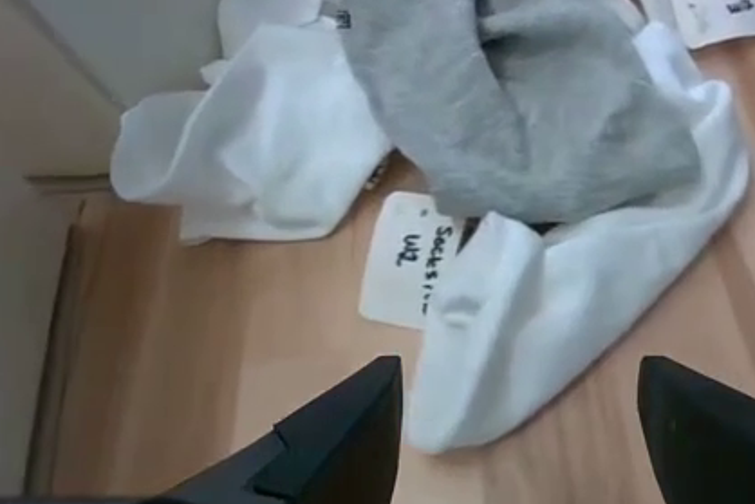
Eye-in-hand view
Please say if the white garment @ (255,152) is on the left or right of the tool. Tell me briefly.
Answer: The white garment @ (255,152)? left.
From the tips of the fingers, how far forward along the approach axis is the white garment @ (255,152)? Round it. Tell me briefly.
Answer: Estimated 0.15 metres.
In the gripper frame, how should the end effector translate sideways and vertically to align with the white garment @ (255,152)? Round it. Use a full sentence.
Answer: Move the gripper 0.10 metres to the left and 0.03 metres up.
